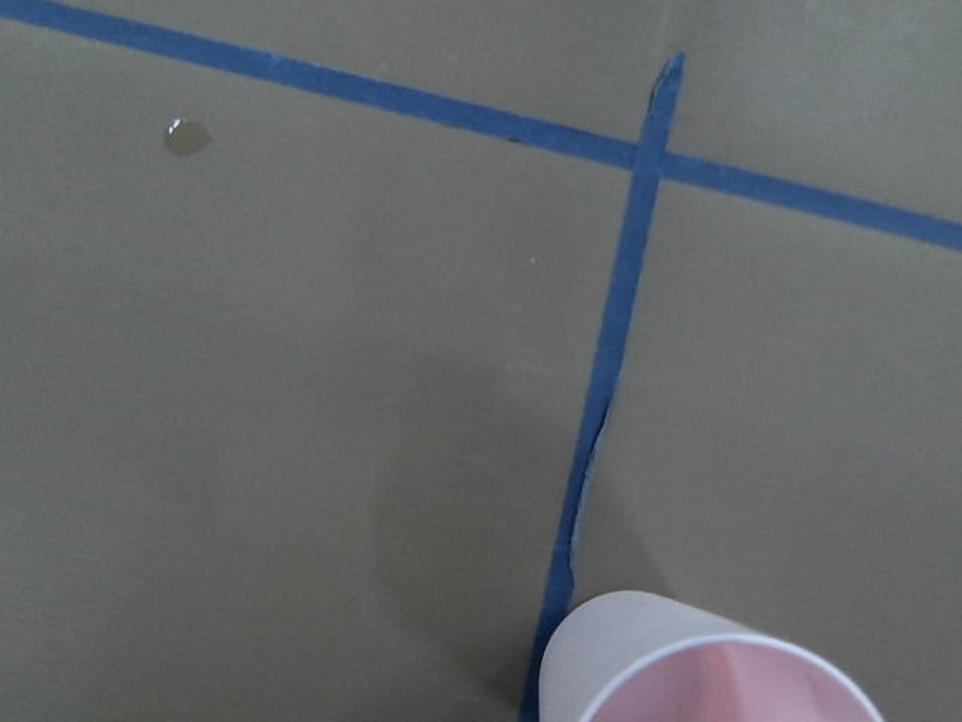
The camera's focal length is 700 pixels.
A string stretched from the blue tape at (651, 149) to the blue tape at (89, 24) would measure 7.8 inches.
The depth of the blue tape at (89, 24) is 9.4 inches.
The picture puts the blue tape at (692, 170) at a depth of 9.5 inches.
